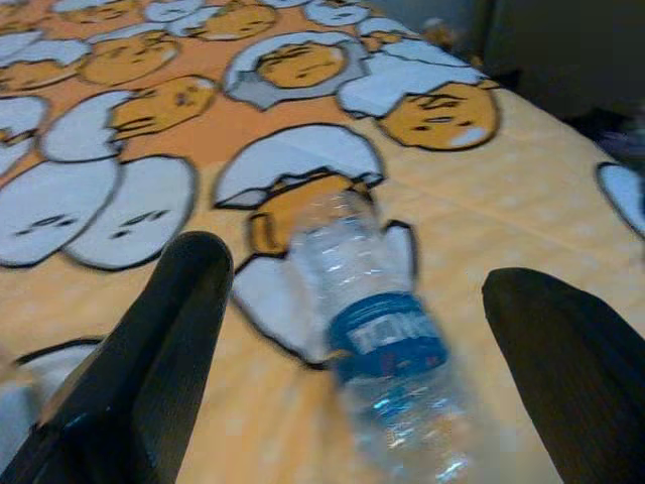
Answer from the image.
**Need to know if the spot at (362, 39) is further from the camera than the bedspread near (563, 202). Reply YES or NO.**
YES

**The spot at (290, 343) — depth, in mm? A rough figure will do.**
232

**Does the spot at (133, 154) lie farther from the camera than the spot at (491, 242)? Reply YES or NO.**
YES

